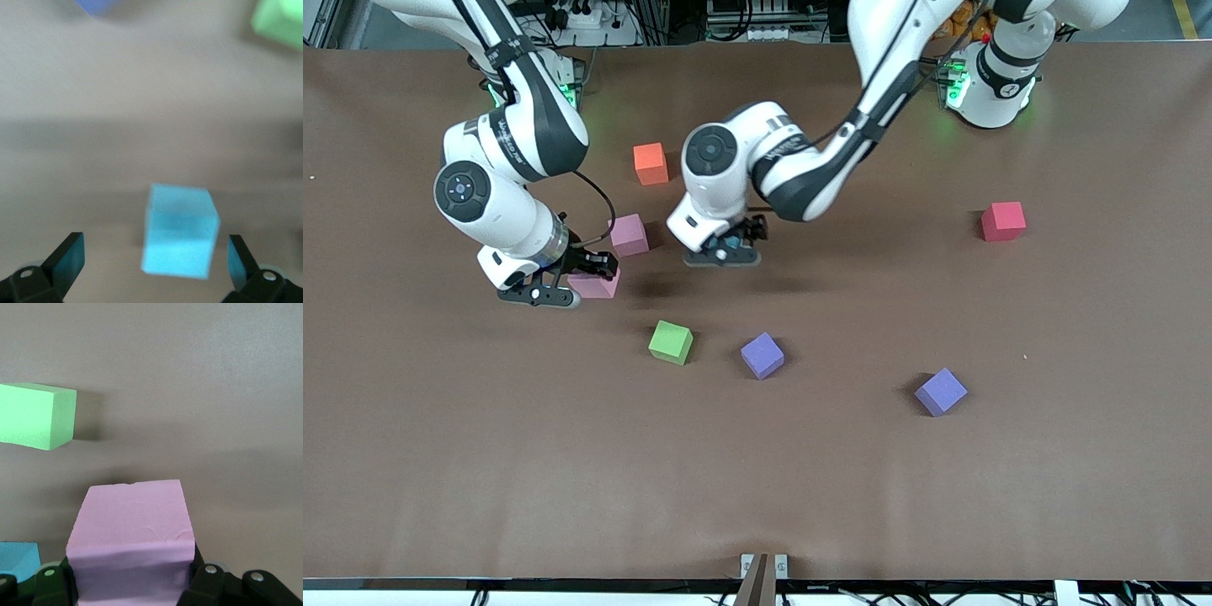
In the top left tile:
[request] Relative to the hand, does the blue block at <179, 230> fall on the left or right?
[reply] Right.
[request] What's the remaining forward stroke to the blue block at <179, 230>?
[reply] 4.1 centimeters forward.
